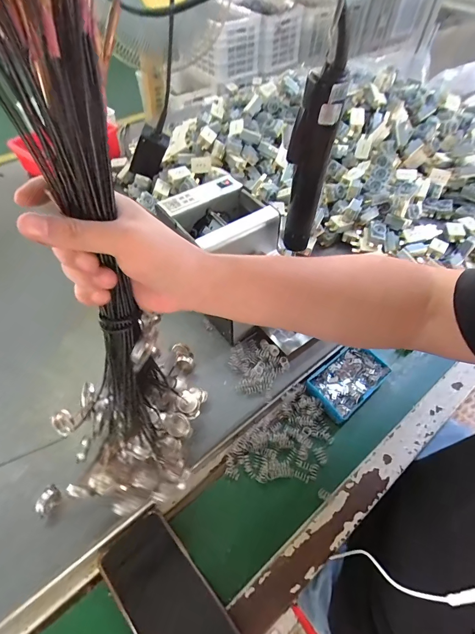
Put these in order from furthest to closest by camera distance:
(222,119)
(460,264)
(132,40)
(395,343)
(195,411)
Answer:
(132,40) → (222,119) → (460,264) → (195,411) → (395,343)

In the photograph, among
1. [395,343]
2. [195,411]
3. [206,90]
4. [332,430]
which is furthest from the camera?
[206,90]

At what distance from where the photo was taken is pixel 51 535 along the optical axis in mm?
344

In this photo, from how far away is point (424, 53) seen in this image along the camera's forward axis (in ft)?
4.198

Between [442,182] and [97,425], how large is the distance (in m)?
0.761

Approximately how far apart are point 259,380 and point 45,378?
294 millimetres

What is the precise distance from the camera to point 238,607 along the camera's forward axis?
335 millimetres

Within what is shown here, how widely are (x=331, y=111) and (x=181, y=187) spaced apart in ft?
1.200

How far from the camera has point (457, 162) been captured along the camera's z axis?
68.8cm

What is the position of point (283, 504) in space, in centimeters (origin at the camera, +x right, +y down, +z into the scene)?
(5.9, 23.7, 41.3)

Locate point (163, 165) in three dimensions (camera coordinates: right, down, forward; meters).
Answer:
(-0.150, -0.307, 0.663)

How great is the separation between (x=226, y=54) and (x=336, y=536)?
7.039ft

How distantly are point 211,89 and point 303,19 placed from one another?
62.6 cm

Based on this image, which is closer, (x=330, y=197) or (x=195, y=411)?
(x=195, y=411)

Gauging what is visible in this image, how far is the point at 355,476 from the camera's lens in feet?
1.340

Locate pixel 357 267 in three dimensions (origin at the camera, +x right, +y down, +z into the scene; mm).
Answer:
(108, -44, 295)

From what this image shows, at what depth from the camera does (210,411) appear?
42.8 centimetres

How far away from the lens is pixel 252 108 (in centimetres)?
65.3

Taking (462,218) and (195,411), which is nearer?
(195,411)

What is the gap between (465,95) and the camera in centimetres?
128.3

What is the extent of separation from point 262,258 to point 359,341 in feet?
0.433

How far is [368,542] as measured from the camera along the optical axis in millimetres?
359

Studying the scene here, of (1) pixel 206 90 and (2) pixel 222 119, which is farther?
(1) pixel 206 90
